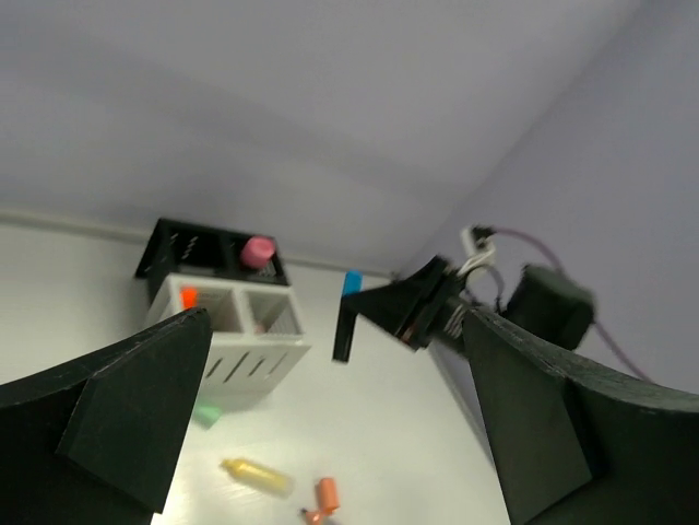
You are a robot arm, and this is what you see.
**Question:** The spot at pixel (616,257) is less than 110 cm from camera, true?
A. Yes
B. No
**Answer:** A. Yes

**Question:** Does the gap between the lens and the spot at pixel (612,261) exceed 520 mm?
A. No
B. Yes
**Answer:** B. Yes

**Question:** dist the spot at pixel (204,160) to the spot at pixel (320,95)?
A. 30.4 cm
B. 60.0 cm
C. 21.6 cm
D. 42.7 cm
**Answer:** C. 21.6 cm

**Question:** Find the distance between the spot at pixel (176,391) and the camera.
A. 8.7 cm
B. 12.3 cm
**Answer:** B. 12.3 cm

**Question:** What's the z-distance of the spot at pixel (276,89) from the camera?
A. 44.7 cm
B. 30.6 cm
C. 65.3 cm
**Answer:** C. 65.3 cm

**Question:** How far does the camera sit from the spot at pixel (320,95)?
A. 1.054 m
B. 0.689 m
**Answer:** B. 0.689 m

